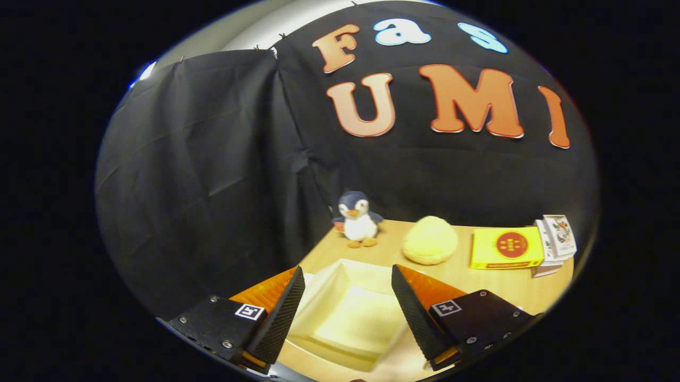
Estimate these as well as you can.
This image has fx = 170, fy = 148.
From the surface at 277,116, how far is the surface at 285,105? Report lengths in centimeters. roughly 8.8cm
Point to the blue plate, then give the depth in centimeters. can't see any blue plate
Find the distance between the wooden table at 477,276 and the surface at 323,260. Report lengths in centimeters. roughly 53.5cm
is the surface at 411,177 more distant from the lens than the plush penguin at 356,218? yes
